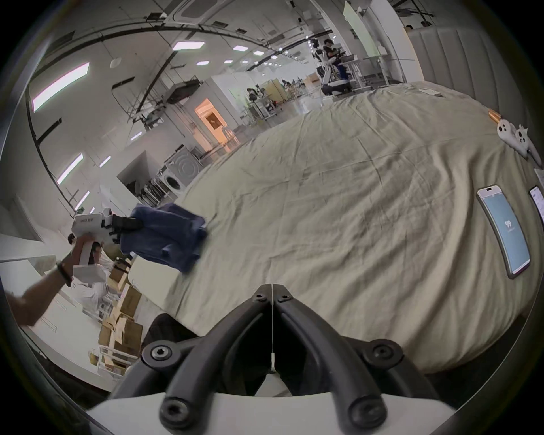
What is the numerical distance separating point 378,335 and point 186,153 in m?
3.20

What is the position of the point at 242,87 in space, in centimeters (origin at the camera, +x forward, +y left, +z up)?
(552.1, 129.7, 576.8)

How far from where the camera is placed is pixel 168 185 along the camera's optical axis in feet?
8.71

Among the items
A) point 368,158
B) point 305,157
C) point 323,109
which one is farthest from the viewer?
point 323,109

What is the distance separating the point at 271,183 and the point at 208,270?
27.8 centimetres

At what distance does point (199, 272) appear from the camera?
34.4 cm

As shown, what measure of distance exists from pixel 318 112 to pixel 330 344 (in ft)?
3.15

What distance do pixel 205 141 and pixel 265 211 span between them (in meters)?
8.14

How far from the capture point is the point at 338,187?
292 mm

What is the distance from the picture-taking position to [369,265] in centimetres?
17.3

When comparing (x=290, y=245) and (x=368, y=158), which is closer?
(x=290, y=245)

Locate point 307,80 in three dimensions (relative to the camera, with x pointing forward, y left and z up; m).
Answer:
(4.884, -1.450, 5.586)

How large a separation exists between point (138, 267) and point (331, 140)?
1.10 metres

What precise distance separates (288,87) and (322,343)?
25.054 ft

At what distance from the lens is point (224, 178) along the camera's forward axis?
722 millimetres

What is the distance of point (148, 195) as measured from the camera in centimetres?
583.7

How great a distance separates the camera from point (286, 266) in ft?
0.79

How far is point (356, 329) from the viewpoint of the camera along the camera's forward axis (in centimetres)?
13.3

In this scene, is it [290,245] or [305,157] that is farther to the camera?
[305,157]

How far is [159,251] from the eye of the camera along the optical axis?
1.119 ft

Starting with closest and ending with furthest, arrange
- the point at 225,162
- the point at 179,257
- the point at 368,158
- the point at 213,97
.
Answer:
the point at 368,158 < the point at 179,257 < the point at 225,162 < the point at 213,97

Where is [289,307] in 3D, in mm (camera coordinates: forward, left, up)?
(80, -10, -50)

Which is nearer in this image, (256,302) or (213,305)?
(256,302)
